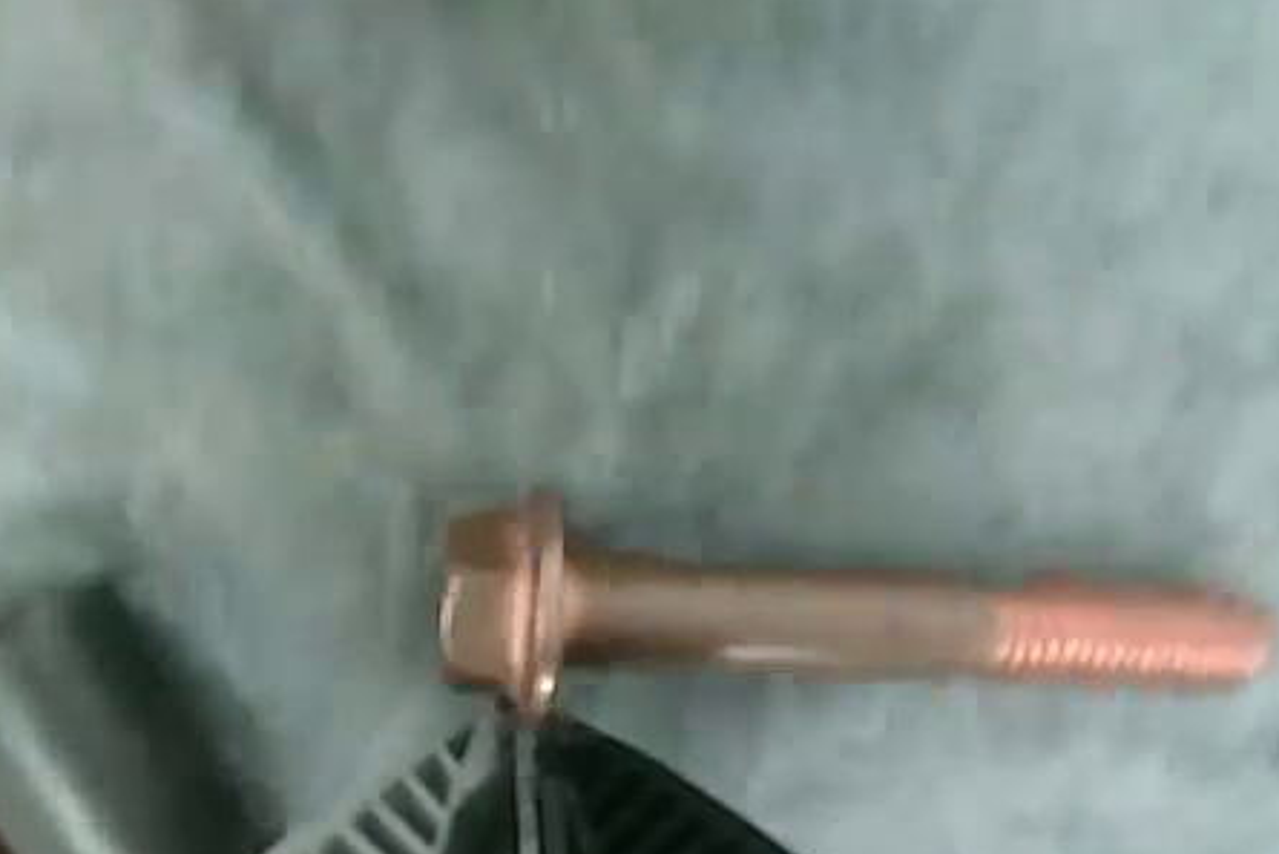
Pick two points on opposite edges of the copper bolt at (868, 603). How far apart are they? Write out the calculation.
Actual size: about 7.0 cm
Edges: (441, 603), (1257, 603)
Apparent size = 1257 - 441 = 816 px
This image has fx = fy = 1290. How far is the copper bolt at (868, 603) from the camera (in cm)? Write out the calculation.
Depth = focal length * actual size / apparent size = 1290 * 7.0 / 816 = 11.1 cm
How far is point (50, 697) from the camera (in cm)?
11.0
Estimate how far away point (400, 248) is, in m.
0.104
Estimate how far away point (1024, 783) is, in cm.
11.8
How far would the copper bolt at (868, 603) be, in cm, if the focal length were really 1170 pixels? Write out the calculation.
Depth = focal length * actual size / apparent size = 1170 * 7.0 / 816 = 10.0 cm
